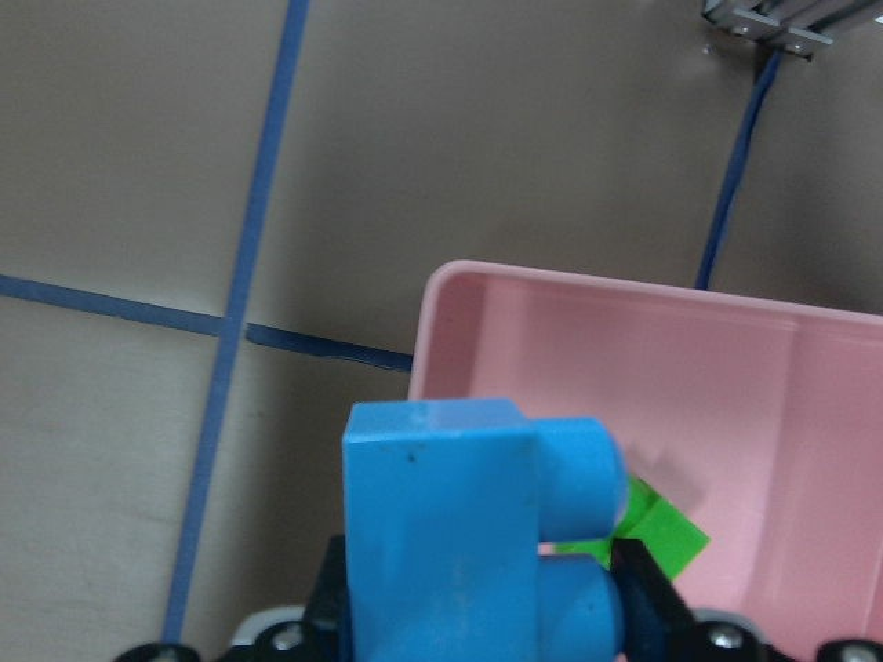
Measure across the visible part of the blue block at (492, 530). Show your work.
Physical span ≈ 5.4 cm
Opposite edges: (346, 530), (610, 530)
Span in the image = 610 - 346 = 264 px
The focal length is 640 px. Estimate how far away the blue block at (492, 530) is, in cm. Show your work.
Depth = focal length · physical span / span in the image = 640 · 5.4 / 264 = 13.1 cm
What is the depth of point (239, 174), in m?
0.322
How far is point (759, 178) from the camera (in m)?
0.351
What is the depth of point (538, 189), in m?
0.338
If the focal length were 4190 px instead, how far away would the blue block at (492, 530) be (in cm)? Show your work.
Depth = focal length · physical span / span in the image = 4190 · 5.4 / 264 = 85.7 cm
